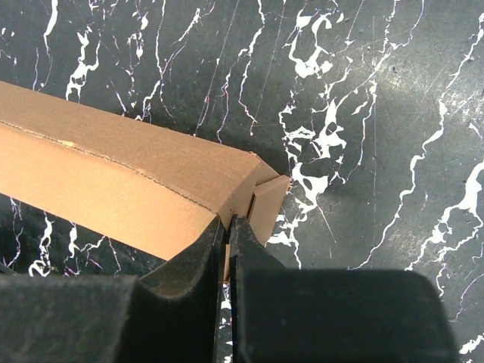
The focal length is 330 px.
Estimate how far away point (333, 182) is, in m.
0.236
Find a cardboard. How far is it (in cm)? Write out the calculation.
Position in the image: (136, 207)
Endpoints: (80, 224), (111, 114)
Size in the image = √((111 - 80)² + (224 - 114)²) = 114 px
Real size ≈ 6.8 cm
Depth = focal length · real size / size in the image = 330 · 6.8 / 114 = 19.7 cm
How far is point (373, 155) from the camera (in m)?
0.223
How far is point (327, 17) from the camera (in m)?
0.213
